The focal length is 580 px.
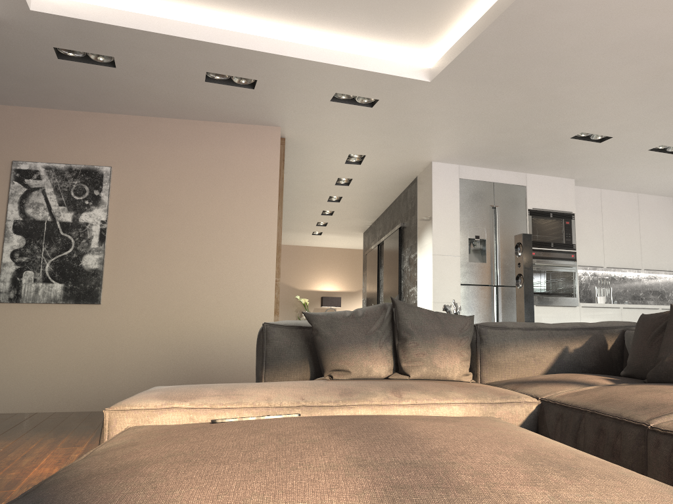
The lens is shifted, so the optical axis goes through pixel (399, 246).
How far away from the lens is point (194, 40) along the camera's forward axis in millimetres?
3737

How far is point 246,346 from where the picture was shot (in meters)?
4.95

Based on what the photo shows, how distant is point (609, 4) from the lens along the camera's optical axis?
331cm

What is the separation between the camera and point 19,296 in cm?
461

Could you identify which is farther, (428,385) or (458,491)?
(428,385)

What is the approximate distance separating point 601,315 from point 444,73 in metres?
3.99

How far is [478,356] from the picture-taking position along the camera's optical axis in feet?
9.74

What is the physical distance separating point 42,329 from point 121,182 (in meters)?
1.35

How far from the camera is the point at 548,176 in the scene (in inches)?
271

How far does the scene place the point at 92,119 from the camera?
4.96 m

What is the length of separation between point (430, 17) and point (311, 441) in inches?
133

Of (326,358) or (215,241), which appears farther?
(215,241)

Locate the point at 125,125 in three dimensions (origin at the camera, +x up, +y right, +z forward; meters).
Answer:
(1.05, -2.37, 5.01)

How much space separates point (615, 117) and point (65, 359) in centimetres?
501

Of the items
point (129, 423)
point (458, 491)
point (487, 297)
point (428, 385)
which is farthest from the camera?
point (487, 297)

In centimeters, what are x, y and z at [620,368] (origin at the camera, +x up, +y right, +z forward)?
(-64, 116, 305)

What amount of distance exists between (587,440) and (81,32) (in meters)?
3.73

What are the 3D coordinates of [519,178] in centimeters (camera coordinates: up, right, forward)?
(79, 139, 673)

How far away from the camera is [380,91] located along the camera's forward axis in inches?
178

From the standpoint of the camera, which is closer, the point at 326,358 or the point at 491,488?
the point at 491,488

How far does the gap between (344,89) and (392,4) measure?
96cm

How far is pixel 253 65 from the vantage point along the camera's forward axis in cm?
408

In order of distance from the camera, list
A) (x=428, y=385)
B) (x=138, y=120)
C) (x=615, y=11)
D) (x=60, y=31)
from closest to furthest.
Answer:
1. (x=428, y=385)
2. (x=615, y=11)
3. (x=60, y=31)
4. (x=138, y=120)
